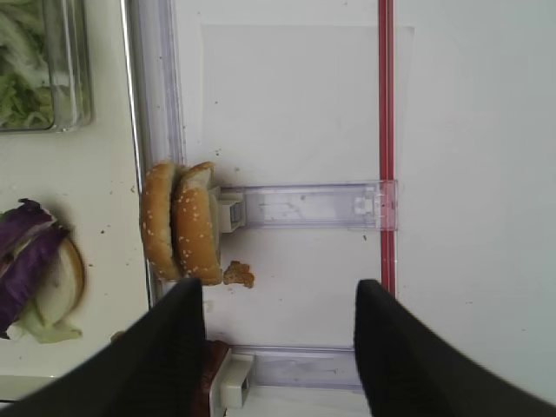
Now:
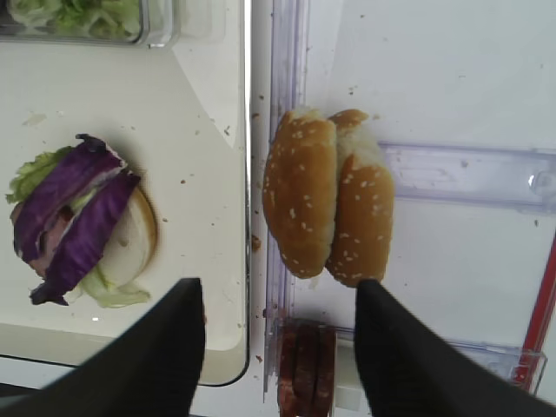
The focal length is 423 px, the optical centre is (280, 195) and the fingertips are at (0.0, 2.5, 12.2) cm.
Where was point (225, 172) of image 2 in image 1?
[133, 221]
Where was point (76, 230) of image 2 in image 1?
[13, 270]
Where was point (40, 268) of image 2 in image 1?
out of view
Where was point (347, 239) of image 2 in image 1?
[182, 240]
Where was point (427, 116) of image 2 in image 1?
[271, 165]
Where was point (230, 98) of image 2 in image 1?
[130, 164]
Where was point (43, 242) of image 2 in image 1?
out of view
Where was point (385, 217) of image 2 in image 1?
[202, 221]
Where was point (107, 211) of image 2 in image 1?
[39, 255]
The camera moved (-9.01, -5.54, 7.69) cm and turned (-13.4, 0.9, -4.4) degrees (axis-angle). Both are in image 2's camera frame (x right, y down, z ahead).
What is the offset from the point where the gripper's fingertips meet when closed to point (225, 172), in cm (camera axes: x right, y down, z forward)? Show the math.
In image 1: (133, 221)
Lens distortion: small
With the camera's turn undone = (133, 221) rotated by (13.4, -0.9, 4.4) degrees = (125, 109)
Parallax in x = 125 - 225 = -100 px
Pixels from centre = 125 - 280 = -155 px
Depth = (focal length * move right - pixels from centre * move ahead) / parallax = (423 * (-9.01) - (-155) * 7.69) / (-100) = (-3811.23 - (-1191.95)) / (-100) = -2619.28 / (-100) = 26.2 cm
Right of the camera = (x - centre x) * depth / focal length = (225 - 280) * 26.2 / 423 = -3.4 cm
Down from the camera = (y - centre y) * depth / focal length = (172 - 195) * 26.2 / 423 = -1.4 cm
From the fingertips = (right, down, depth) - fingertips = (-3.4, -1.4, 26.2) - (0.0, 2.5, 12.2) = (-3.4, -3.9, 14.0) cm
Would the fingertips close on that exact spot? no
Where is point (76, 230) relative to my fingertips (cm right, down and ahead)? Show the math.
In image 1: (13, 270)
Lens distortion: small
With the camera's turn undone = (13, 270) rotated by (13.4, -0.9, 4.4) degrees = (5, 150)
Parallax in y = 150 - 230 = -80 px
Pixels from centre = 150 - 195 = -45 px
Depth = (focal length * move down - pixels from centre * move ahead) / parallax = (423 * (-5.54) - (-45) * 7.69) / (-80) = (-2343.42 - (-346.05)) / (-80) = -1997.37 / (-80) = 25.0 cm
Right of the camera = (x - centre x) * depth / focal length = (76 - 280) * 25.0 / 423 = -12.1 cm
Down from the camera = (y - centre y) * depth / focal length = (230 - 195) * 25.0 / 423 = 2.1 cm
From the fingertips = (right, down, depth) - fingertips = (-12.1, 2.1, 25.0) - (0.0, 2.5, 12.2) = (-12.1, -0.4, 12.8) cm
Would the fingertips close on that exact spot? no
